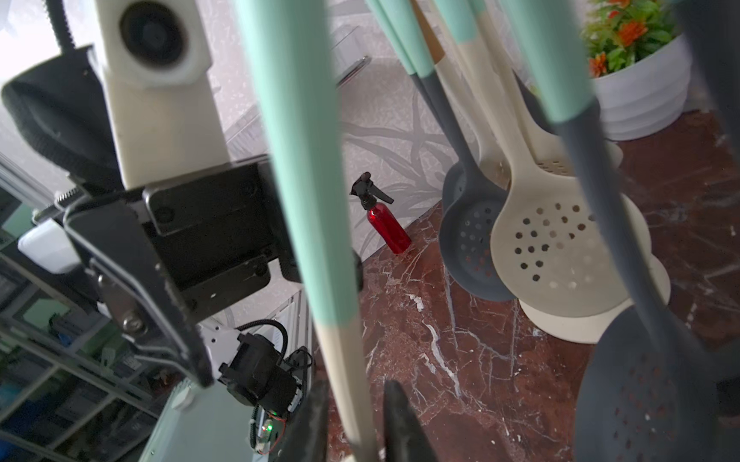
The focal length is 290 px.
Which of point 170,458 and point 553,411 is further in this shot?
point 170,458

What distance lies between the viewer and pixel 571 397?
0.294 m

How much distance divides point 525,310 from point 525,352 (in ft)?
0.163

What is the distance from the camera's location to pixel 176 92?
0.396 ft

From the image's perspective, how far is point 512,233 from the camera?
0.850 ft

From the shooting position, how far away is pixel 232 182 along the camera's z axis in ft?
0.467

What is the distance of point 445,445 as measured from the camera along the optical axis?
13.00 inches

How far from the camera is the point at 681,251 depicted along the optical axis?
12.75 inches

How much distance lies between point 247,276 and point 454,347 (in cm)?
33.2

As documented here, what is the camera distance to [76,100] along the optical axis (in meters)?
0.148

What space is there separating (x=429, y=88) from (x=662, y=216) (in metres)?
0.330

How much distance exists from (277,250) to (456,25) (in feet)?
0.583

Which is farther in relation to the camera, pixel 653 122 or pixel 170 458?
pixel 170 458

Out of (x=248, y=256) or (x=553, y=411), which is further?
(x=553, y=411)

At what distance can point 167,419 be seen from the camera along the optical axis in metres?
0.775

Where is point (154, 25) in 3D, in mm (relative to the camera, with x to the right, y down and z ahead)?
(-81, -72, 103)

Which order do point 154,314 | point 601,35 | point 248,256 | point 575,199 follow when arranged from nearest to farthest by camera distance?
point 154,314
point 248,256
point 575,199
point 601,35

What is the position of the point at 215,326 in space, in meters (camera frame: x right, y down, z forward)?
(-0.247, 0.141, 0.447)

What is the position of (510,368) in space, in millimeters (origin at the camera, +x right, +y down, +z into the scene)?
(160, 148, 346)

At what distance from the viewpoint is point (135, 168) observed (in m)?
0.121

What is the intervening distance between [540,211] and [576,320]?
0.157 metres

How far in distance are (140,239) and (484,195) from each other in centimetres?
27.5

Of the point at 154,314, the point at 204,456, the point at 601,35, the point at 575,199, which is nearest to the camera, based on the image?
the point at 154,314
